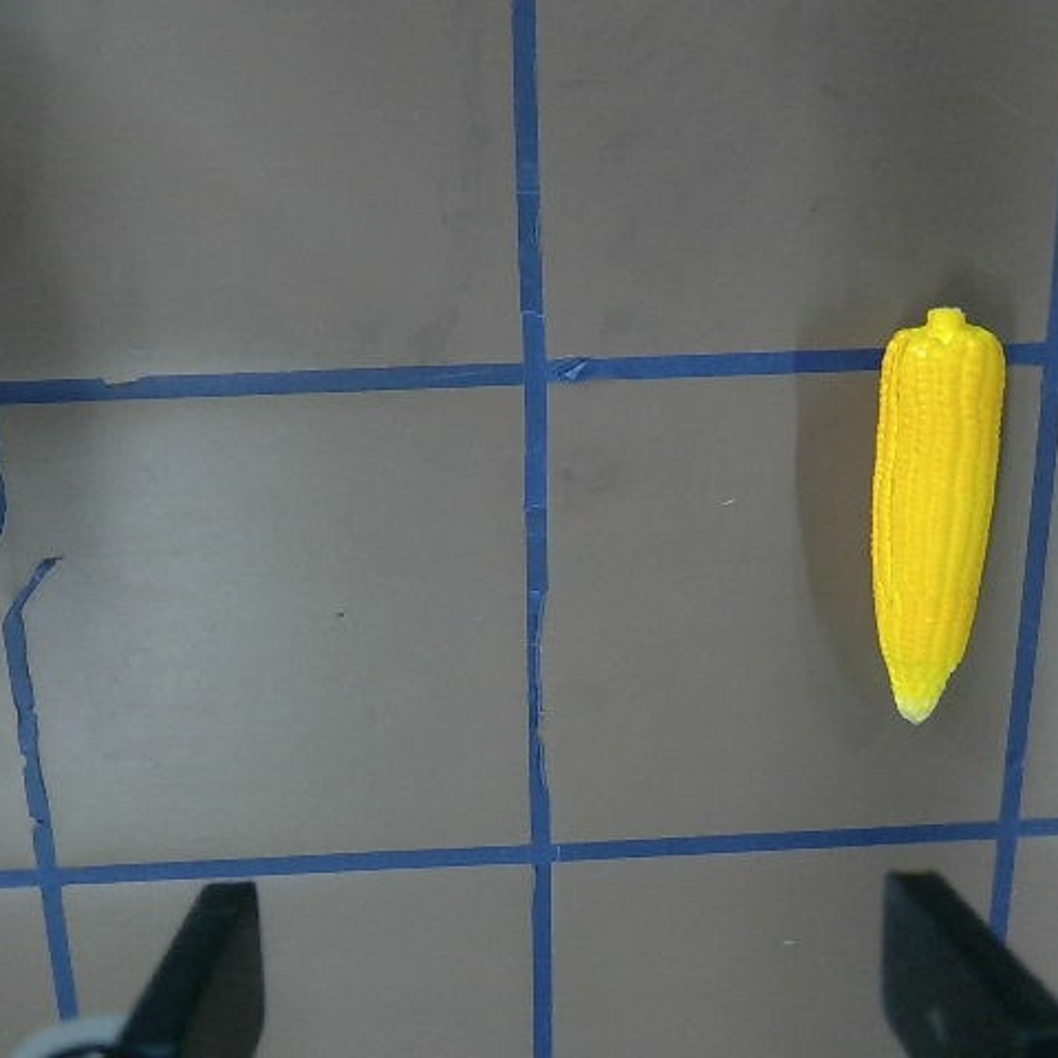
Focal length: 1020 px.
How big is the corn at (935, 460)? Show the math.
Physical size ≈ 18.8 cm
Opposite edges: (915, 722), (948, 309)
Size in pixels = √((948 − 915)² + (722 − 309)²) = 414 px
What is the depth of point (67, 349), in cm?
44.8
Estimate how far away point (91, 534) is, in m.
0.47
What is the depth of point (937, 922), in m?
0.13
